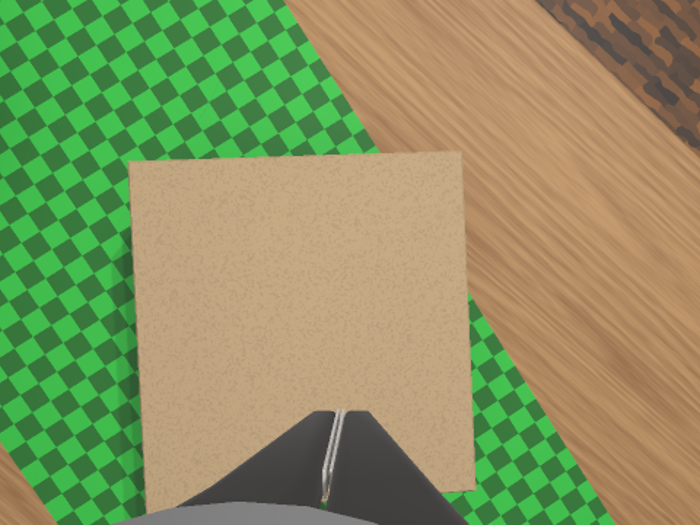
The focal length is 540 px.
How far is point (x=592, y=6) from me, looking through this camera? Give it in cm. 96.1 cm
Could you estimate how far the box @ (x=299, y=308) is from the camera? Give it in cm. 20.9 cm
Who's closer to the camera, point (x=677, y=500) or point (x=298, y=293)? point (x=298, y=293)
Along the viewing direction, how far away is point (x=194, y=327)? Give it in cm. 20.9 cm
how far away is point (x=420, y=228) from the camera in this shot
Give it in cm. 20.9 cm
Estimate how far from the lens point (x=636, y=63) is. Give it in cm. 96.3 cm
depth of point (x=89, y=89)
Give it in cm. 26.3 cm
